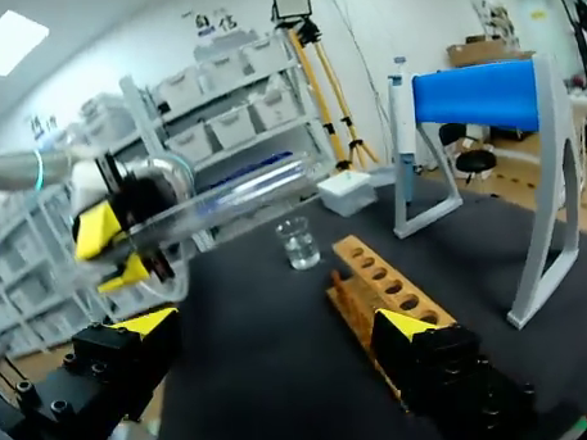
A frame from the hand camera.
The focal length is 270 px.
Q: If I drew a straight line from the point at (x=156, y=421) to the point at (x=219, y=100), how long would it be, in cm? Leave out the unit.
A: 230.5
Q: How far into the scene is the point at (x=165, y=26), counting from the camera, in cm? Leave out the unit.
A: 178.8
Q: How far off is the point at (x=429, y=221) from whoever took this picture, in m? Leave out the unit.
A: 0.474
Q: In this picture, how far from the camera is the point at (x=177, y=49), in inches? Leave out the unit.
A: 74.6
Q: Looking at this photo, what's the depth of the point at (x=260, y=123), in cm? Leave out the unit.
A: 181.1
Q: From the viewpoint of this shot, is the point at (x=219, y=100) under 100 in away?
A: yes
